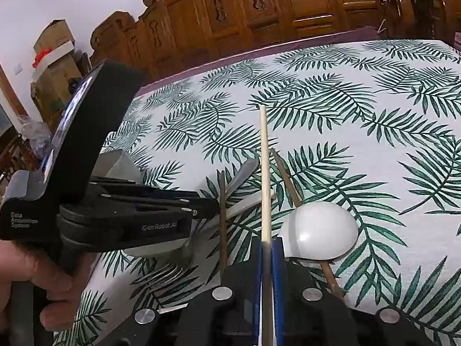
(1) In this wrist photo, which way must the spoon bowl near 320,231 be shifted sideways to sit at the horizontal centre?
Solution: left
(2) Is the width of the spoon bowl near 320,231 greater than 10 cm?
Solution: nope
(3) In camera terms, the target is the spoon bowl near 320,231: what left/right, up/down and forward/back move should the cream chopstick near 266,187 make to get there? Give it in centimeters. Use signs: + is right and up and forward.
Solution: (+3.8, -3.1, +1.8)
